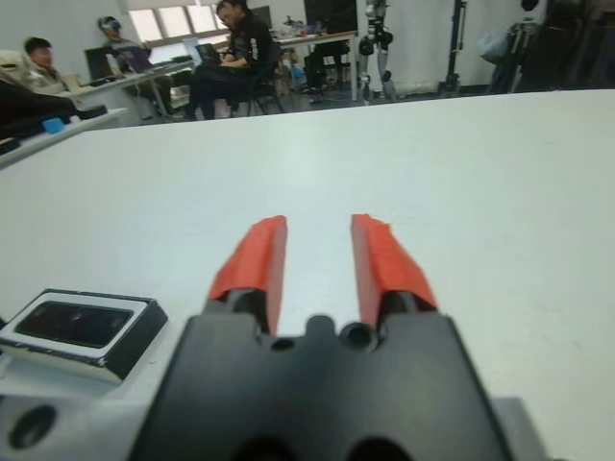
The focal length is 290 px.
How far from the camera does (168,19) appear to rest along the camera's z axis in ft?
11.137

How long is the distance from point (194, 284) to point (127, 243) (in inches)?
4.82

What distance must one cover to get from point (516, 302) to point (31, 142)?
1.221 m

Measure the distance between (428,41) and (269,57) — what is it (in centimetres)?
142.7

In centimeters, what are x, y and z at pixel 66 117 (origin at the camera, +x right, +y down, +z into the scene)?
(-93.3, -48.9, 104.9)

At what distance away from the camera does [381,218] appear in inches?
10.31

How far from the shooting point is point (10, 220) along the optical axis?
389 mm

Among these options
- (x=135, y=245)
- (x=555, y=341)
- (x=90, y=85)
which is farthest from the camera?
(x=90, y=85)

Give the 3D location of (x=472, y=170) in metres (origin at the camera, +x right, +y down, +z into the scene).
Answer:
(0.168, -0.085, 0.310)

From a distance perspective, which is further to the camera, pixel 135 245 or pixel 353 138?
pixel 353 138

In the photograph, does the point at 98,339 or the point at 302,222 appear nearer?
the point at 98,339

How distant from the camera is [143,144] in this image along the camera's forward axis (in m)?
0.611

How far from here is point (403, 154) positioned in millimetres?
373

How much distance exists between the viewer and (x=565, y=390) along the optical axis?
0.129 meters

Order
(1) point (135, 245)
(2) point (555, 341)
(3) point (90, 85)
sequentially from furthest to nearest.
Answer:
(3) point (90, 85)
(1) point (135, 245)
(2) point (555, 341)

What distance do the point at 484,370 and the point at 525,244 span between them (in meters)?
0.114

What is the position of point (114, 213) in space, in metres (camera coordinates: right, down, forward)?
(-0.252, -0.044, 0.357)

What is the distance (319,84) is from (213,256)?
11.820 ft

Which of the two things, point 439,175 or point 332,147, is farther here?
point 332,147

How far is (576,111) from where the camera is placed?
1.340 feet

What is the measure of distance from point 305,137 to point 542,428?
0.469 metres

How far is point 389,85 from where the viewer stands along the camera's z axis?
104.72 inches

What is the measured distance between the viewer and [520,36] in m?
1.867
